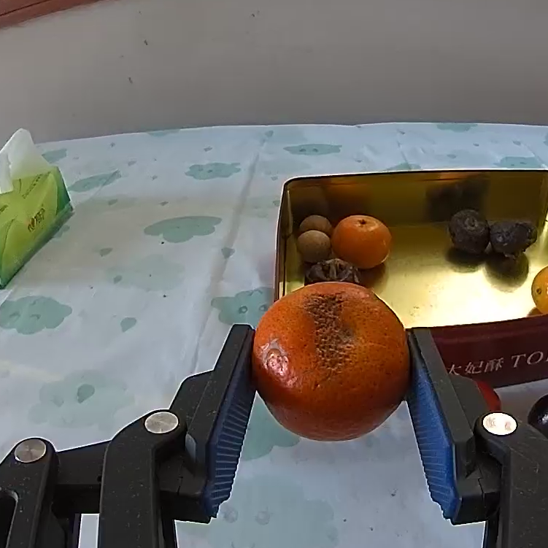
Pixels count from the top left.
1. If a laser dot intended for the large orange @ column 332, row 364 fell on the green tissue pack, would the dot be off to the right or left of where it should be?
A: right B: left
B
2. Of the green tissue pack and the large orange @ column 332, row 364, how many sit further left in the photo than the large orange @ column 332, row 364: none or one?
A: one B: none
A
3. First claim: the large orange @ column 332, row 364 is nearer the camera than the green tissue pack. Second claim: the green tissue pack is nearer the camera than the large orange @ column 332, row 364. Which is true, the second claim or the first claim?
A: the second claim B: the first claim
B
4. Sweeping your gaze up the frame from its lower edge, which would you notice first, the large orange @ column 332, row 364 or the green tissue pack?
A: the green tissue pack B: the large orange
B
5. After turning the picture upside down, would the large orange @ column 332, row 364 end up nearer the bottom edge than the green tissue pack?
A: yes B: no
B
